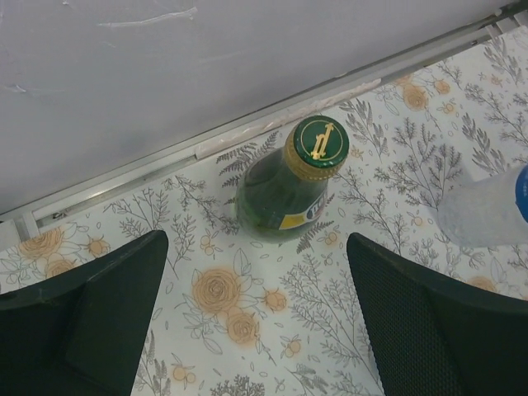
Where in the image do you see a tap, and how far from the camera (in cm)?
This photo doesn't show any tap.
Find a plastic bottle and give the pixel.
487,210
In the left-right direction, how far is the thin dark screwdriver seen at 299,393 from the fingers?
I don't see any thin dark screwdriver in this image.
